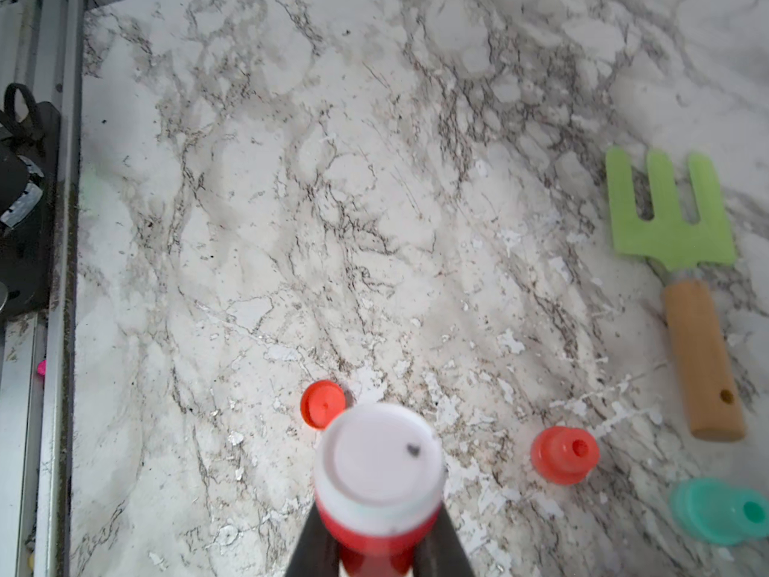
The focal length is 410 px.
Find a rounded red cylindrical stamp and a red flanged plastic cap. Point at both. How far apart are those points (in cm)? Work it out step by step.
Rounded red cylindrical stamp: at (353, 466), depth ≈ 7.6 cm
Red flanged plastic cap: at (325, 401), depth ≈ 24.0 cm
Offset in the image plane ≈ 3.8 cm
Depth offset = 24.0 − 7.6 = 16.4 cm
Distance = √(offset in the image plane² + depth offset²) = √(3.8² + 16.4²) = 16.8 cm
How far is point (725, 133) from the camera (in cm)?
29.0
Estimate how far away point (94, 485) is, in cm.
23.7
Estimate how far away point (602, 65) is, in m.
0.329
